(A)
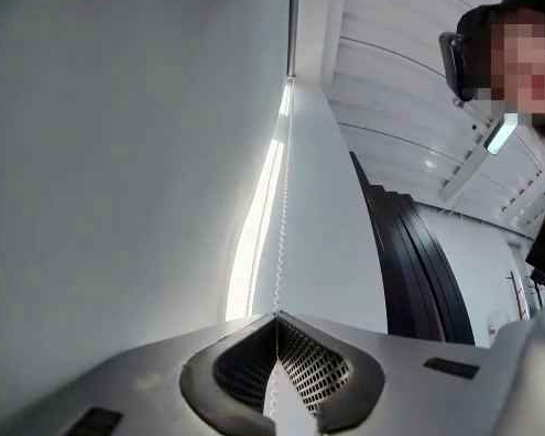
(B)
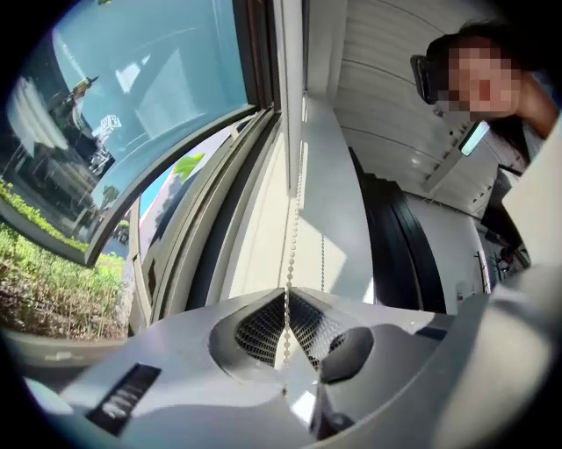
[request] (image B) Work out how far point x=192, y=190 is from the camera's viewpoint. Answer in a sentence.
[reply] Its depth is about 25.5 centimetres.
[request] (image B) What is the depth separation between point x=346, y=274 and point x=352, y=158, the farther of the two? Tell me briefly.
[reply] About 25.0 centimetres.
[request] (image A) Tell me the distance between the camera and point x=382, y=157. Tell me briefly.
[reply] Somewhere near 159.7 centimetres.
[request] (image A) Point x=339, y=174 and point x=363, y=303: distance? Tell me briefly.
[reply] approx 25.6 centimetres
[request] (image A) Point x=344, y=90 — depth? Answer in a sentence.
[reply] Point x=344, y=90 sits about 121.4 centimetres away.
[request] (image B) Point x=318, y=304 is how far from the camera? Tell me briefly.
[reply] 7.3 centimetres, roughly.
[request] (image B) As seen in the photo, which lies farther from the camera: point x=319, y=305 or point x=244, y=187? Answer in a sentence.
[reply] Point x=244, y=187 sits farther back.
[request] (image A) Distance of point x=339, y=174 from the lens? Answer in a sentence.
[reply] It's roughly 33.6 centimetres from the lens.
